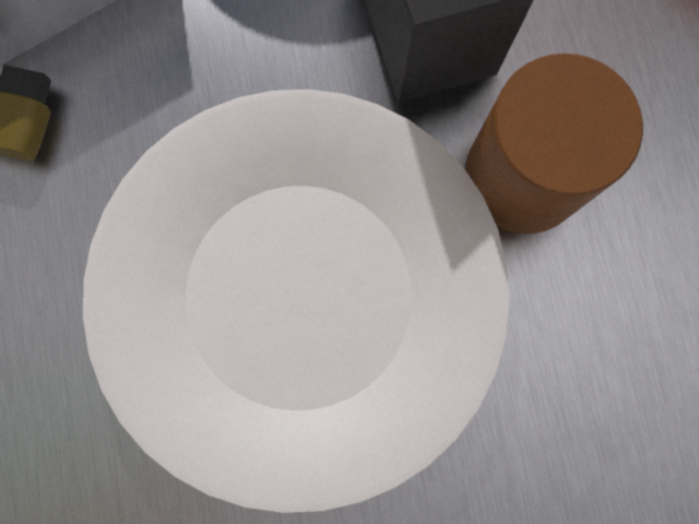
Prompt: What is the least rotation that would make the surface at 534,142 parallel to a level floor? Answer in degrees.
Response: 0 degrees

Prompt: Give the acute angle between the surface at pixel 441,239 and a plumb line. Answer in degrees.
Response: 70 degrees

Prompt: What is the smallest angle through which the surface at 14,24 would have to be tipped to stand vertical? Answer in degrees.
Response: 0 degrees

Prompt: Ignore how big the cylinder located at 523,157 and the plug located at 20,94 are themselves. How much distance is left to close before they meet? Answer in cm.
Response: 15.2cm

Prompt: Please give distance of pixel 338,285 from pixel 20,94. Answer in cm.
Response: 13.2cm

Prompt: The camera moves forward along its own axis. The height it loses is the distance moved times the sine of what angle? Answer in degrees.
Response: 80 degrees

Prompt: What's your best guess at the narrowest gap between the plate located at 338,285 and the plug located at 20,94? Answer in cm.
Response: 3.7cm

